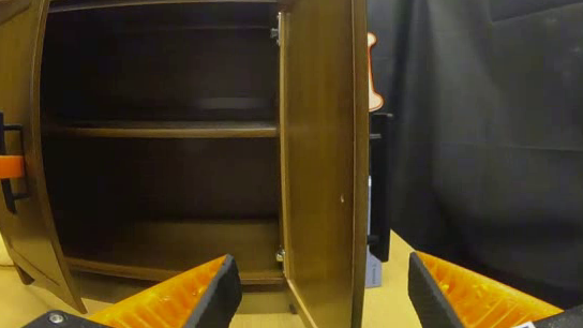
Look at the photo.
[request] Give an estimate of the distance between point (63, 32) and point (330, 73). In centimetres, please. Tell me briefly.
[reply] The segment joining point (63, 32) and point (330, 73) has a length of 65.4 cm.
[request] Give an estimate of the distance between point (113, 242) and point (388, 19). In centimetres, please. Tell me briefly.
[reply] The segment joining point (113, 242) and point (388, 19) has a length of 118.4 cm.
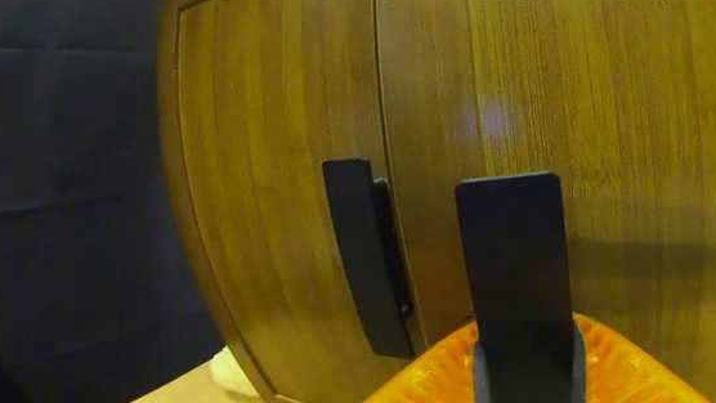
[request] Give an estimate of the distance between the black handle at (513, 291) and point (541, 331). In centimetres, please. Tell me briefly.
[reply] The segment joining the black handle at (513, 291) and point (541, 331) has a length of 1.9 cm.
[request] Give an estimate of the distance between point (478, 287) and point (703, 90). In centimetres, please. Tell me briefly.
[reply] The segment joining point (478, 287) and point (703, 90) has a length of 14.5 cm.
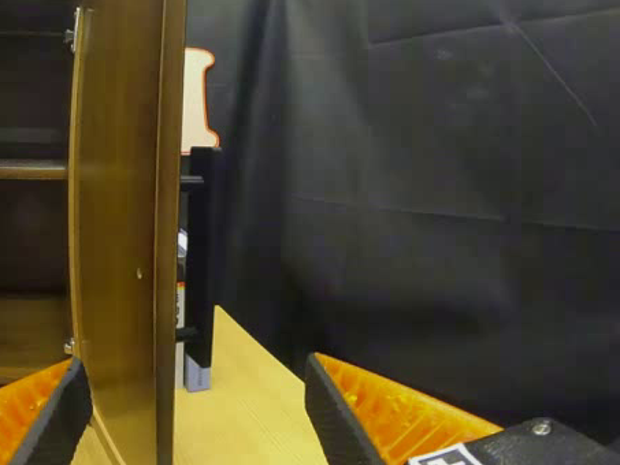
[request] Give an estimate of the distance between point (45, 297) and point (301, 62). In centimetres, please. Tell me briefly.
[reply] The segment joining point (45, 297) and point (301, 62) has a length of 84.1 cm.
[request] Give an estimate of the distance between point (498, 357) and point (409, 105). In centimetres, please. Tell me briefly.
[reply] The segment joining point (498, 357) and point (409, 105) has a length of 56.5 cm.
